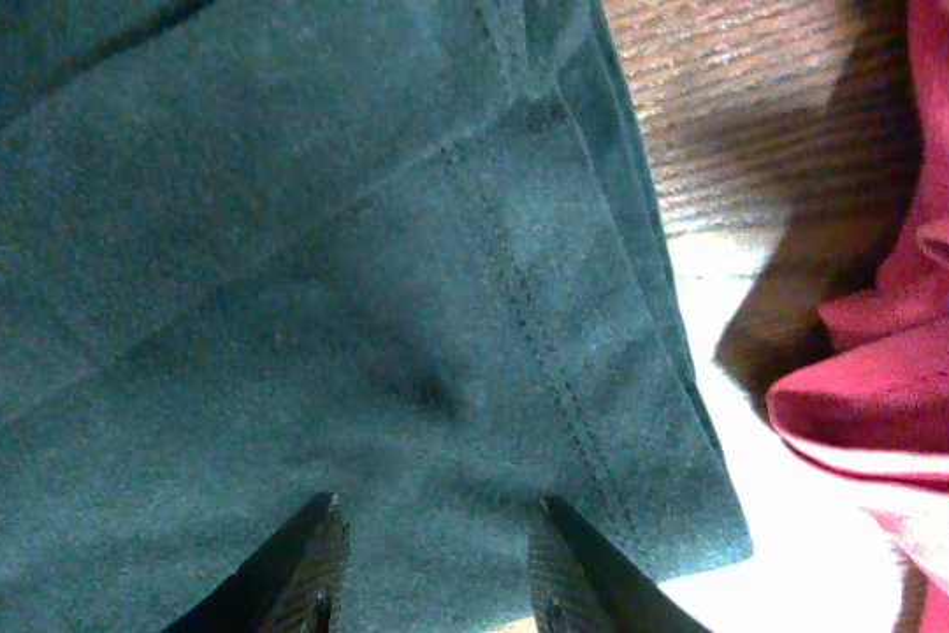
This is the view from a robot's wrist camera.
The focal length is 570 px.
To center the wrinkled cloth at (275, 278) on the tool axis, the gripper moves 1.4 inches left and 1.1 inches up.
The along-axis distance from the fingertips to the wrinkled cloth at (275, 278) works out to 1.6 inches.
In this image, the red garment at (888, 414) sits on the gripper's right.
